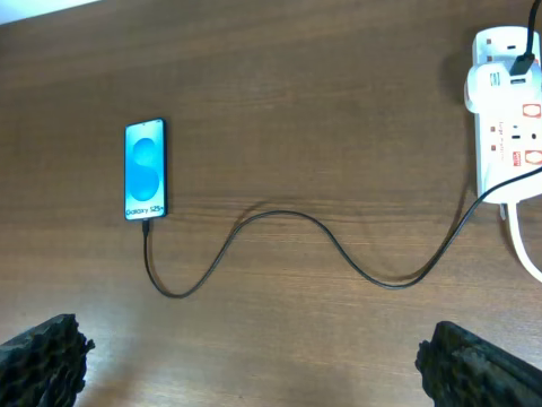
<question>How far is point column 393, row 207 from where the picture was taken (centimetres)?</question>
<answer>It's about 47 centimetres away.</answer>
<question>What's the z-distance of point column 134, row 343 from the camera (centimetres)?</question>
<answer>Depth: 54 centimetres.</answer>
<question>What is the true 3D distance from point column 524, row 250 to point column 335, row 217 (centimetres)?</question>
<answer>Somewhere around 21 centimetres.</answer>
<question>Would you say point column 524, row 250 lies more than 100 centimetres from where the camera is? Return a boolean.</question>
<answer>false</answer>
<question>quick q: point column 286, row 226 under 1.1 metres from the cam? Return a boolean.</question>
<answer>true</answer>
